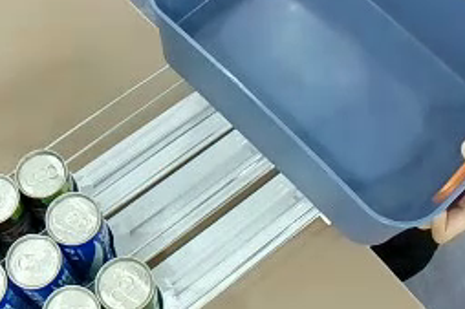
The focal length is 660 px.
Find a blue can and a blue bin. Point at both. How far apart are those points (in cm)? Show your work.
Blue can: at (75, 225), depth ≈ 59.3 cm
Blue bin: at (348, 57), depth ≈ 57.4 cm
Gap in the image plane ≈ 29.0 cm
Depth gap = 59.3 − 57.4 = 1.9 cm
Straight-line distance = √(gap in the image plane² + depth gap²) = √(29.0² + 1.9²) = 29.1 cm
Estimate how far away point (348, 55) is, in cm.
57.5
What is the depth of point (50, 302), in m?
0.56
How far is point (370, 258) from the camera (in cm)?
70.4
